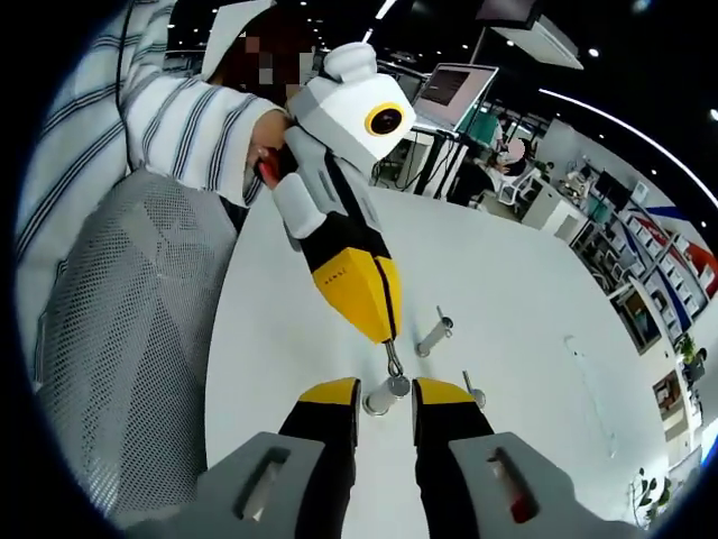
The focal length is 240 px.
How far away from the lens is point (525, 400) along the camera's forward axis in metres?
0.24

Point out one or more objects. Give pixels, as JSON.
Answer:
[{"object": "mesh chair", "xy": [123, 337]}, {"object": "thin cotter pin", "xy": [392, 358]}]

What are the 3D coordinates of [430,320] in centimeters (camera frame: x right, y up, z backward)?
(7.2, -6.0, -30.0)

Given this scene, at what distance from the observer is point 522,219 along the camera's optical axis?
3.07 meters

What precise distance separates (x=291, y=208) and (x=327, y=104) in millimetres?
65

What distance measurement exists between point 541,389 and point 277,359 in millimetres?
357

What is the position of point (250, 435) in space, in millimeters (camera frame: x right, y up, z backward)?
(-108, -140, -150)

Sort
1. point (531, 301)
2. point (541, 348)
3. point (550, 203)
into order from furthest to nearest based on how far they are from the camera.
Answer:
1. point (550, 203)
2. point (531, 301)
3. point (541, 348)

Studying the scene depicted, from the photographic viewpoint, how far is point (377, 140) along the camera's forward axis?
14.6 centimetres

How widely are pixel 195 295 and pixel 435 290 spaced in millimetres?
328

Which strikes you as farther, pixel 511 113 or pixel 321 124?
pixel 511 113

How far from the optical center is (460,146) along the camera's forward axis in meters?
1.58

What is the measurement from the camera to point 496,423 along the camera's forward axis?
0.695 ft

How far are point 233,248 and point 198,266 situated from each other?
0.07m

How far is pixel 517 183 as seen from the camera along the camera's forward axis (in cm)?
215.9

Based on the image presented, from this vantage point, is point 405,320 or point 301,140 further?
point 405,320

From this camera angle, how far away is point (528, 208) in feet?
9.70

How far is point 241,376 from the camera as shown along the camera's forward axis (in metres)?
0.18
